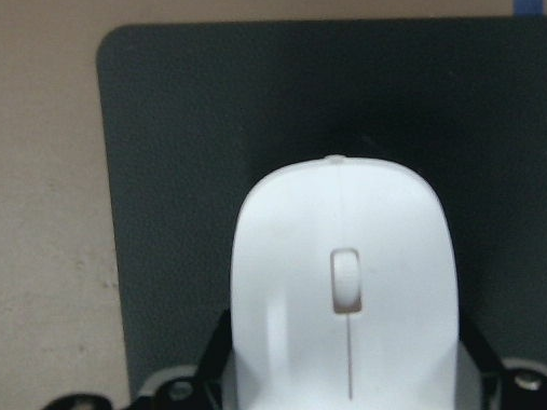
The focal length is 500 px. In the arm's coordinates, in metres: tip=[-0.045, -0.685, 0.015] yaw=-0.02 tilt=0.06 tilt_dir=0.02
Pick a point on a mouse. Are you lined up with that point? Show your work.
Mouse: at (345, 313)
Where the gripper would land: (340, 331)
Offset right in the picture ≈ 0.000 m
Offset up in the picture ≈ 0.016 m
Picture right, in the arm's axes = (cos(yaw), sin(yaw)) = (cos(-0.02), sin(-0.02)) = (1.000, -0.020)
Picture up, in the arm's axes = (-sin(yaw), cos(yaw)) = (0.020, 1.000)
Move = offset right * picture right + offset up * picture up = 0.000 * (1.000, -0.020) + 0.016 * (0.020, 1.000) = (0.000, 0.016) m
New position = tip + move = (-0.045, -0.685) + (0.000, 0.016) = (-0.045, -0.669) m
Length of the move = sqrt(0.000^2 + 0.016^2) = 0.016 m
Lined up (within 0.02 m)? 0.016 < 0.02, so yes
